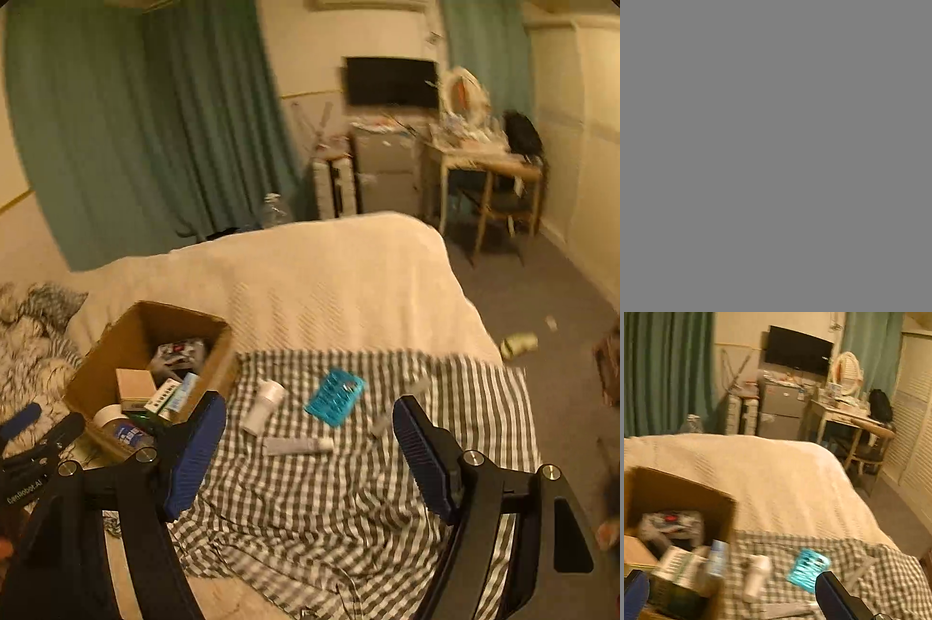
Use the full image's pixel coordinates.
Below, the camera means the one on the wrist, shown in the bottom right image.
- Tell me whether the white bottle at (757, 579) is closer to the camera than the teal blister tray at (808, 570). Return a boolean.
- True
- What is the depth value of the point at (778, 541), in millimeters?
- 496 millimeters
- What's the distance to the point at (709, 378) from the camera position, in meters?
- 2.16 meters
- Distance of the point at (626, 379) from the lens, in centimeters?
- 186 centimeters
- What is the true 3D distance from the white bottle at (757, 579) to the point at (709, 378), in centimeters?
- 220 centimeters
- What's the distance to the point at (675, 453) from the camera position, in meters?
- 0.65 meters
